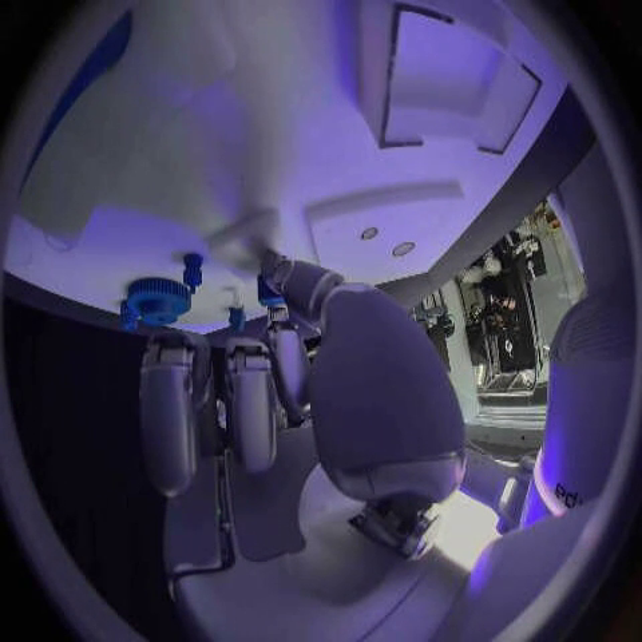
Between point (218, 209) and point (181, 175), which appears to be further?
point (218, 209)

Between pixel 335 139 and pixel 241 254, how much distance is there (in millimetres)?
83

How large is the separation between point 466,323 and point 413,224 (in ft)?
9.32

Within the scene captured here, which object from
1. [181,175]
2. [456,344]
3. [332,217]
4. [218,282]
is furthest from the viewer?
[456,344]

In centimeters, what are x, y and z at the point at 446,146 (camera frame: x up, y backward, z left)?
(7.7, -6.7, -7.2)

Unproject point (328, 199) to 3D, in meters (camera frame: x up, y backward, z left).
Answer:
(0.058, -0.099, -0.007)

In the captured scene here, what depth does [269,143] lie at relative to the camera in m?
0.06

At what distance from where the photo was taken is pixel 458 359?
210.0cm

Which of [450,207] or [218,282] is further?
[218,282]

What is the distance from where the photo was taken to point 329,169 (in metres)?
0.08

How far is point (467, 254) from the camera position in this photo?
219 mm

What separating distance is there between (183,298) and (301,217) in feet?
0.39

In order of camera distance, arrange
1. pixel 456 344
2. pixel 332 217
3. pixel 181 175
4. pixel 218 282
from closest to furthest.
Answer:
pixel 181 175
pixel 332 217
pixel 218 282
pixel 456 344

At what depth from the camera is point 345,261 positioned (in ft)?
0.52

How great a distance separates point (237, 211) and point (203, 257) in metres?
0.05

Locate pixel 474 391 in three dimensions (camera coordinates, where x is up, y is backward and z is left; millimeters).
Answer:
(-880, -2067, -2423)

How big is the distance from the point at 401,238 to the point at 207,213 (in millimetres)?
143

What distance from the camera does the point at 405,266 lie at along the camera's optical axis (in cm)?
20.3

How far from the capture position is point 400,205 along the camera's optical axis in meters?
0.10

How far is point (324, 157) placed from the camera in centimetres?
7.4

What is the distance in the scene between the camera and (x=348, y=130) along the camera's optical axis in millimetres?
63
